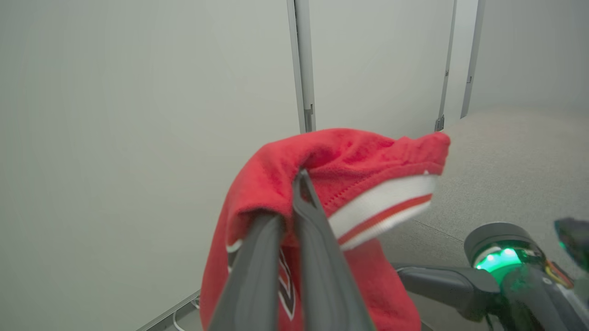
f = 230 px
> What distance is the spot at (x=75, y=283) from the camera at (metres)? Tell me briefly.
The distance between the lens and the spot at (x=75, y=283) is 0.452m.
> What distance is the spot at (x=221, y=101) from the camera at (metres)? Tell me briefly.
The distance between the lens and the spot at (x=221, y=101) is 0.558m.
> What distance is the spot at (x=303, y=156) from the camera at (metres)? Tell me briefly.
The distance between the lens and the spot at (x=303, y=156) is 0.097m.
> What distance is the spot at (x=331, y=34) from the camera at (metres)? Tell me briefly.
The distance between the lens and the spot at (x=331, y=34) is 0.725m.
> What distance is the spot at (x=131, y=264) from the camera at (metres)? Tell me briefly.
The distance between the lens and the spot at (x=131, y=264) is 0.518m.
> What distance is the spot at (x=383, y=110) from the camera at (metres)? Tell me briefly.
The distance between the lens and the spot at (x=383, y=110) is 1.035m.
